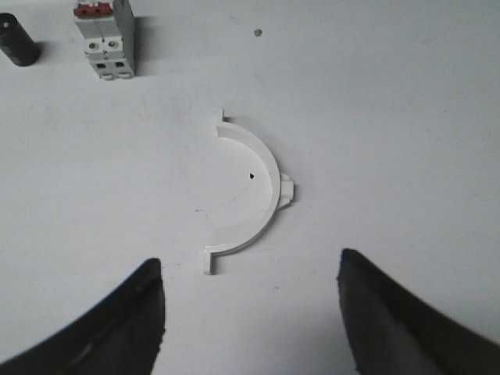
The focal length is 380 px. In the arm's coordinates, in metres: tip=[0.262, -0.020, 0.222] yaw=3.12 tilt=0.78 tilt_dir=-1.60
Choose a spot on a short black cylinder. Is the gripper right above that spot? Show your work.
Short black cylinder: pixel (18, 46)
Going straight down, the gripper lands at: (254, 327)
Gap right in the picture ≈ -0.223 m
Gap up in the picture ≈ 0.253 m
Picture right, in the arm's axes = (cos(yaw), sin(yaw)) = (cos(3.12), sin(3.12)) = (-1.000, 0.022)
Picture up, in the arm's axes = (-sin(yaw), cos(yaw)) = (-0.022, -1.000)
Move = gap right × picture right + gap up × picture up = -0.223 × (-1.000, 0.022) + 0.253 × (-0.022, -1.000) = (0.217, -0.258) m
New position = tip + move = (0.262, -0.020) + (0.217, -0.258) = (0.479, -0.278) m
Length of the move = √(0.217² + (-0.258)²) = 0.337 m
Lined up (within 0.02 m)? 0.337 ≥ 0.02, so no
